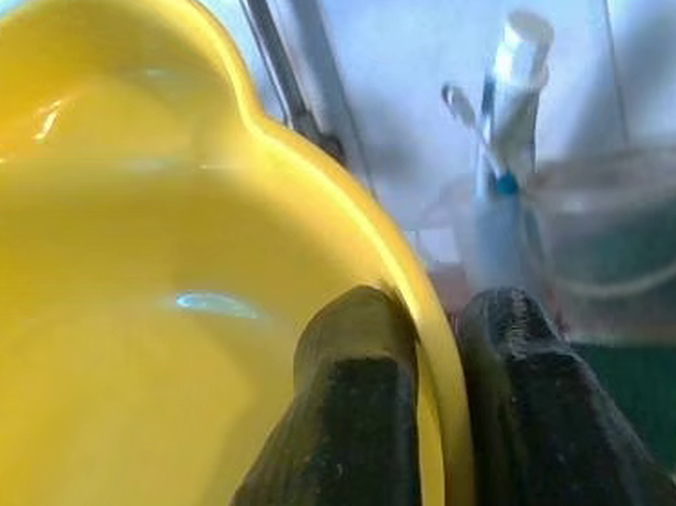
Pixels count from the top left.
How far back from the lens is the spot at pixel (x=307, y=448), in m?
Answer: Its depth is about 0.063 m.
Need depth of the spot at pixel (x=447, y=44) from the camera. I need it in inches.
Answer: About 19.1 in from the camera.
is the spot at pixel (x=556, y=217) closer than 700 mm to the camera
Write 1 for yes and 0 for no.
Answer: 1
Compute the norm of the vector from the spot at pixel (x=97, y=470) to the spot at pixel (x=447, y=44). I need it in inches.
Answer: It comes to 16.0 in.
